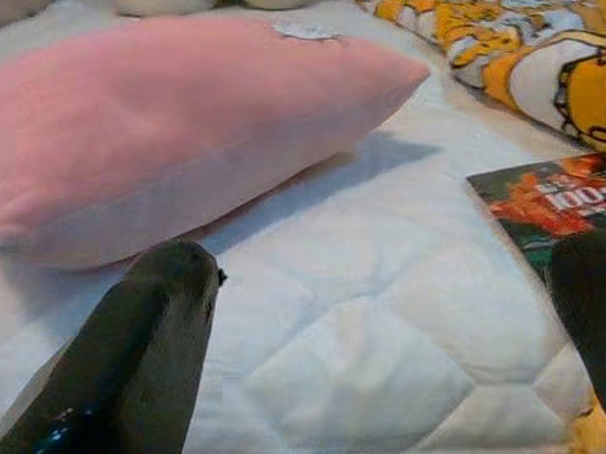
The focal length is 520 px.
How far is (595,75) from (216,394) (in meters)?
0.43

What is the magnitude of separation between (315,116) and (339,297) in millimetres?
150

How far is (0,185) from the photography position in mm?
309

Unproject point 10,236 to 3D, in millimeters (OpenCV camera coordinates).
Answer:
(-158, 5, 298)

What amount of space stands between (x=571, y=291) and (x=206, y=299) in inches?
2.60

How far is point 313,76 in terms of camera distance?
0.42m

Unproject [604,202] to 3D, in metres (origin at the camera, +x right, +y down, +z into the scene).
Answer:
(0.241, -0.020, 0.402)

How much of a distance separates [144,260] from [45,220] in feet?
0.80

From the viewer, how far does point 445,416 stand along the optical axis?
315 mm

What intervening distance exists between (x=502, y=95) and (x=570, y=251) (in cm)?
56.3

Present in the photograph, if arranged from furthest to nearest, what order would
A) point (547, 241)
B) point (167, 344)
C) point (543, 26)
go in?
point (543, 26)
point (547, 241)
point (167, 344)

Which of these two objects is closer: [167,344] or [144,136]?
[167,344]

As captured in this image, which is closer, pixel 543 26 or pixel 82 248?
pixel 82 248

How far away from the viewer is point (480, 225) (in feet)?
1.32

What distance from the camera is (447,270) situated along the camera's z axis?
0.37 meters

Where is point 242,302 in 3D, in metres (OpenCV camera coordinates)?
(-0.041, 0.052, 0.364)

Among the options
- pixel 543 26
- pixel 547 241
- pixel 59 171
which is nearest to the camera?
pixel 59 171

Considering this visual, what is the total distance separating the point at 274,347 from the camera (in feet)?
1.11

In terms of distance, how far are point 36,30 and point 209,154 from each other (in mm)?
923

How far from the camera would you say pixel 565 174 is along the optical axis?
1.458 feet

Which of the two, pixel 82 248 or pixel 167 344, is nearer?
pixel 167 344

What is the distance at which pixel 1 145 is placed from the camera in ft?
1.07

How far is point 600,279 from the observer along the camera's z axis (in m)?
0.08
